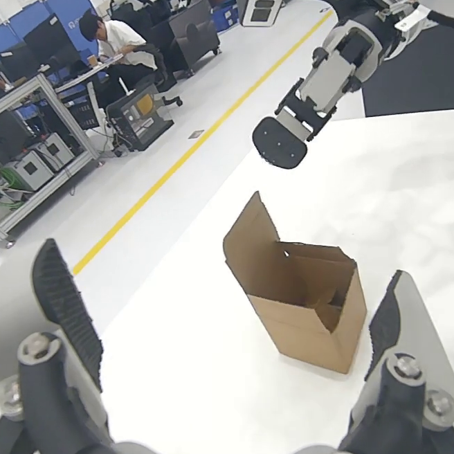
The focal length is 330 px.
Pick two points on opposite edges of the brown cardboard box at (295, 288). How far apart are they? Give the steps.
Physical size ≈ 10.3 cm
Edge pixels: (267, 330), (325, 246)
Size in pixels = sqrt((325 - 267)^2 + (330 - 246)^2) = 102 px
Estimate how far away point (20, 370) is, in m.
0.073
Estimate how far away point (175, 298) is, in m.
0.530
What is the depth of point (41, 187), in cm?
287.9
